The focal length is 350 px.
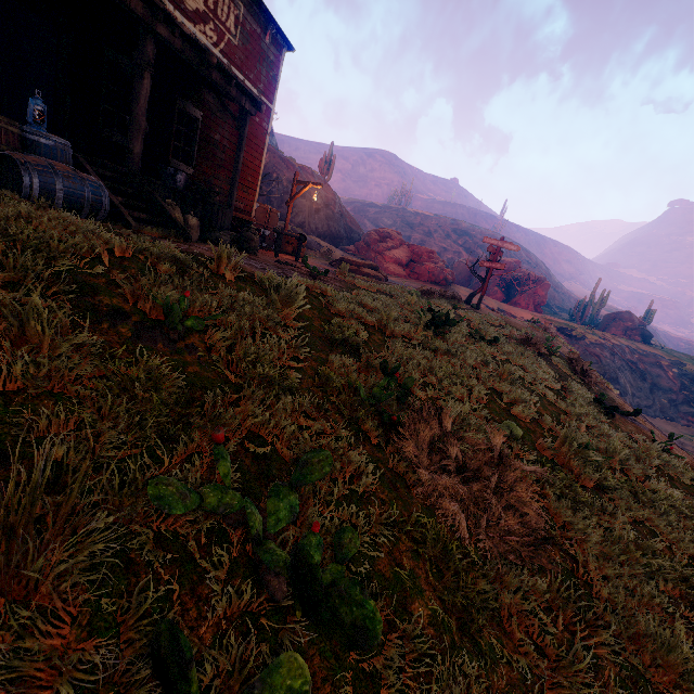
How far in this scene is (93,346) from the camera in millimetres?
1972

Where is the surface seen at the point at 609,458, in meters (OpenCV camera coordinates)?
(3.23, 1.36, 4.26)

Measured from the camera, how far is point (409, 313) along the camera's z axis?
7270 mm

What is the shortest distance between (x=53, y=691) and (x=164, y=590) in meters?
0.35

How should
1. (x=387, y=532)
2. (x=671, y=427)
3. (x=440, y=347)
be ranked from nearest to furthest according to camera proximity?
1. (x=387, y=532)
2. (x=440, y=347)
3. (x=671, y=427)

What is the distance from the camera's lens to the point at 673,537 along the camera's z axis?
343 centimetres

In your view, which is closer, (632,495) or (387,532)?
(387,532)

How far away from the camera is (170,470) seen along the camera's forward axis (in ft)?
5.47

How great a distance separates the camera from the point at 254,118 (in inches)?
480

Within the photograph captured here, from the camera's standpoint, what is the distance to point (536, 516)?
7.48 feet

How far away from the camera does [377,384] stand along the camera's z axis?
346cm

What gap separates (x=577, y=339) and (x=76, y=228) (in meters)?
36.4

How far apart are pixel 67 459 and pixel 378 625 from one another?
1336mm

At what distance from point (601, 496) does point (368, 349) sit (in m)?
3.06

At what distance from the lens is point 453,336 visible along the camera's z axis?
21.8ft

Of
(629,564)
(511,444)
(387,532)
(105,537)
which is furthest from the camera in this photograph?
(511,444)

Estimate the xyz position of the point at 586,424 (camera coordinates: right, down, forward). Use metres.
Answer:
(3.73, 1.21, 5.41)

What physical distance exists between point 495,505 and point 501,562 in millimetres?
330

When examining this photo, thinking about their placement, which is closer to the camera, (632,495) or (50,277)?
(50,277)

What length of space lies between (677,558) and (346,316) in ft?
13.9

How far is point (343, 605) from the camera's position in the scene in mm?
1015

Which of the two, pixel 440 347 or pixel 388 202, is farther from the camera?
pixel 388 202

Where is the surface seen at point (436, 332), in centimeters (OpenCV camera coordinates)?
(165, -27, 640)
